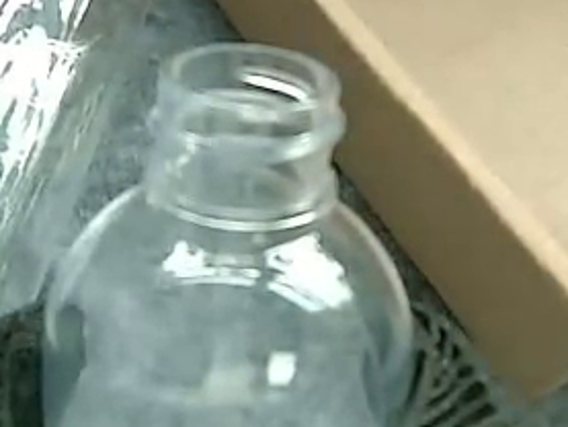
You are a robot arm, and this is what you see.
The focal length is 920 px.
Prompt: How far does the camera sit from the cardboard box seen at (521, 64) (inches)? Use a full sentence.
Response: The cardboard box seen at (521, 64) is at a depth of 9.1 inches.

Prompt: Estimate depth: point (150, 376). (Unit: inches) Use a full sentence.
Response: Point (150, 376) lies at roughly 4.2 inches from the camera.

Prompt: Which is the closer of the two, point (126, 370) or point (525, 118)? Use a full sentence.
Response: Comparing point (126, 370) with point (525, 118), the nearer to the camera is point (126, 370).

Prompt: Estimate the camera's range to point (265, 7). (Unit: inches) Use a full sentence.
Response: Point (265, 7) lies at roughly 8.0 inches from the camera.

